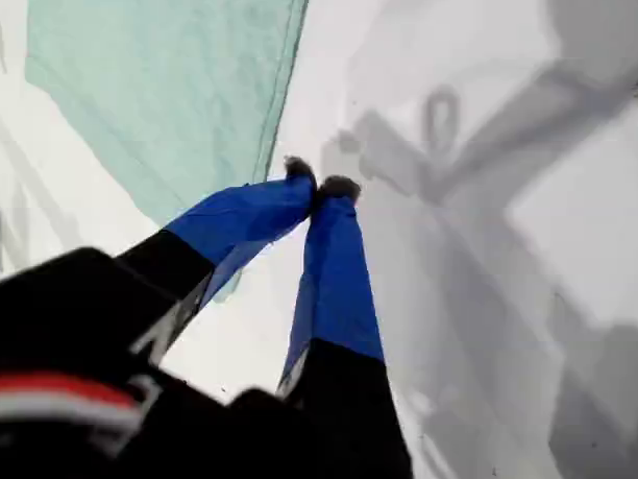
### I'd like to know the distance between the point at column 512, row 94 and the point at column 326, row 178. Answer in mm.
Around 66 mm

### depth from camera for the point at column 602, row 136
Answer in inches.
Around 4 in

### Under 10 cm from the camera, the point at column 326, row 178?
No

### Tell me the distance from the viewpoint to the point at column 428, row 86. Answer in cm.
Around 14 cm

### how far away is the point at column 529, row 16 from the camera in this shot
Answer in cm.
Around 11 cm

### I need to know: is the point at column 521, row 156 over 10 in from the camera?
No

